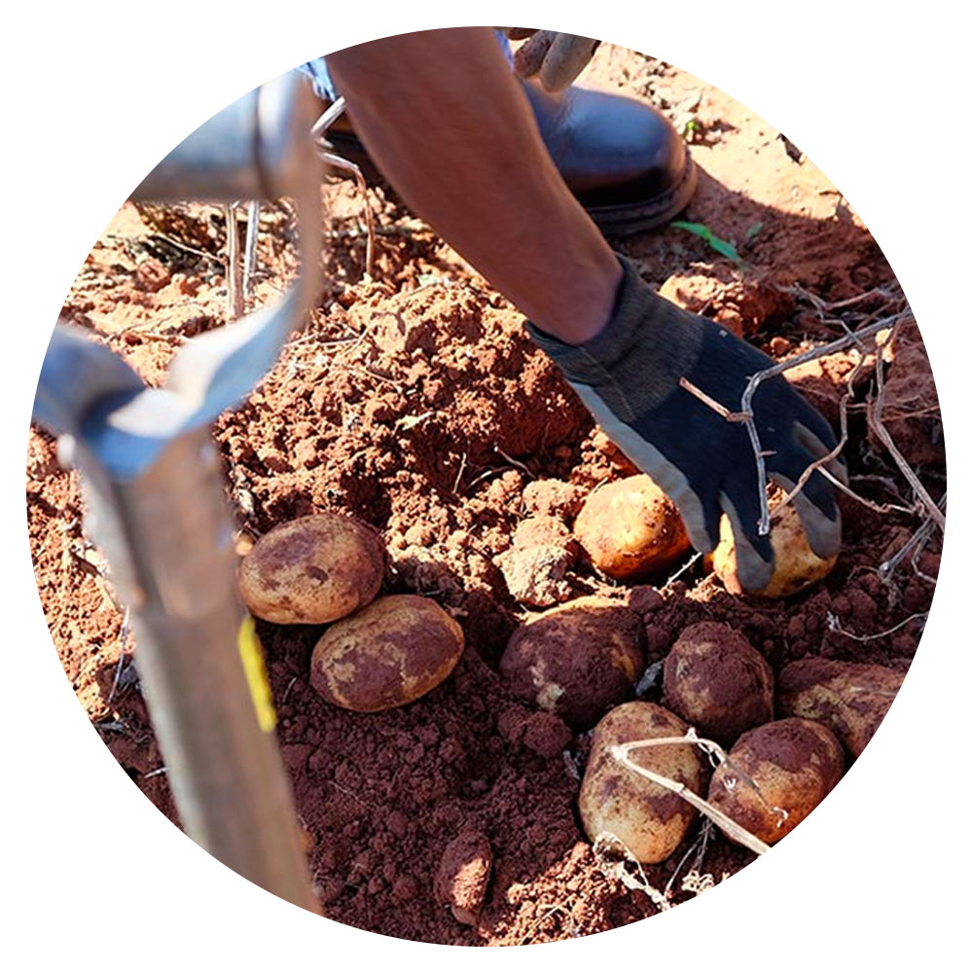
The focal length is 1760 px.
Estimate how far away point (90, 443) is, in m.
0.656
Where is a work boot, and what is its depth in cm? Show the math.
Position in the image: (595, 155)
Endpoints: (342, 117), (695, 172)
Apparent span = √((695 - 342)² + (172 - 117)²) = 357 px
Real span ≈ 26.0 cm
Distance = focal length × real span / apparent span = 1760 × 26.0 / 357 = 128.2 cm
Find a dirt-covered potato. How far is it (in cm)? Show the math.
Position in the image: (632, 791)
Endpoints: (638, 702), (640, 861)
Apparent span = √((640 - 638)² + (861 - 702)²) = 159 px
Real span ≈ 8.5 cm
Distance = focal length × real span / apparent span = 1760 × 8.5 / 159 = 94.1 cm
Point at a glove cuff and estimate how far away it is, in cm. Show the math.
Position in the image: (630, 349)
Endpoints: (564, 375), (701, 322)
Apparent span = √((701 - 564)² + (375 - 322)²) = 147 px
Real span ≈ 8.6 cm
Distance = focal length × real span / apparent span = 1760 × 8.6 / 147 = 103.0 cm
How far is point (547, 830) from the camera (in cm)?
95.3
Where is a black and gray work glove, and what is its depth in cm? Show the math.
Position in the image: (697, 429)
Endpoints: (606, 327), (834, 552)
Apparent span = √((834 - 606)² + (552 - 327)²) = 320 px
Real span ≈ 19.0 cm
Distance = focal length × real span / apparent span = 1760 × 19.0 / 320 = 104.5 cm
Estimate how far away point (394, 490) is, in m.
1.106
